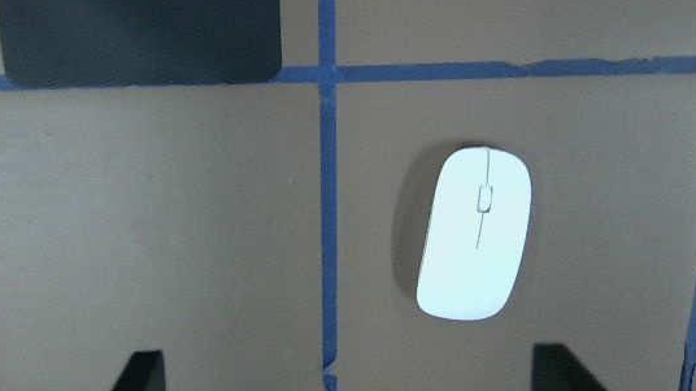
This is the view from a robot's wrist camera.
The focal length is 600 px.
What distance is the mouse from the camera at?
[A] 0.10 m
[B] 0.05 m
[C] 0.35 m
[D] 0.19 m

[C]

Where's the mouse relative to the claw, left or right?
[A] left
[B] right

[B]

